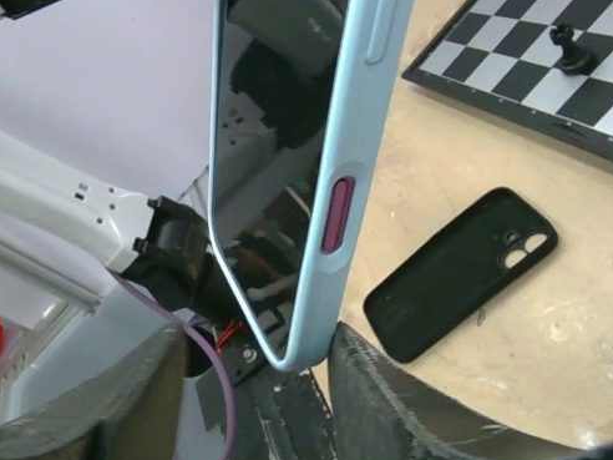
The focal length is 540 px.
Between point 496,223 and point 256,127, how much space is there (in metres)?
0.325

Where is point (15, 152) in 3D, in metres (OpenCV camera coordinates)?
(-0.245, -0.065, 0.437)

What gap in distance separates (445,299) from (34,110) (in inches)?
22.88

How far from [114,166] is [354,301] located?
1.497 ft

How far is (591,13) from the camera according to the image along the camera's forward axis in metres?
0.458

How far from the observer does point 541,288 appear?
1.255 feet

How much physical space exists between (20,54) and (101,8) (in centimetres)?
11.7

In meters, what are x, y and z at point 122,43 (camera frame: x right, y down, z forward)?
(-0.235, -0.238, 0.684)

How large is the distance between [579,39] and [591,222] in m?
0.159

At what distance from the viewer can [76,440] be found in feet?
0.211

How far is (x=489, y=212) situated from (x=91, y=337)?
2.010 feet

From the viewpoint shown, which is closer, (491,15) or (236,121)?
(236,121)

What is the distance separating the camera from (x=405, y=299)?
446 mm

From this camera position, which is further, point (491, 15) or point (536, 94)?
point (491, 15)

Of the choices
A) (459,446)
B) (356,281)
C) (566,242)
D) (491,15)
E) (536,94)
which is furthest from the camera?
(491,15)

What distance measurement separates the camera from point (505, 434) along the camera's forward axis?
0.073 m

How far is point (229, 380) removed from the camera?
52.3cm

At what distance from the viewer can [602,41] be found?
434 millimetres

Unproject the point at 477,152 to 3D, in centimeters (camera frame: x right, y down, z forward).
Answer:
(14.6, -6.6, 48.7)

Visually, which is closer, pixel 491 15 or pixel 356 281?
pixel 356 281

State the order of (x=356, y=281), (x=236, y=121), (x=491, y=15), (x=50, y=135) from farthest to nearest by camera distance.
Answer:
(x=50, y=135) → (x=491, y=15) → (x=356, y=281) → (x=236, y=121)

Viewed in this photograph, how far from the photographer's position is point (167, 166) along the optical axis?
0.798m

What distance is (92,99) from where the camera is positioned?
71.0cm
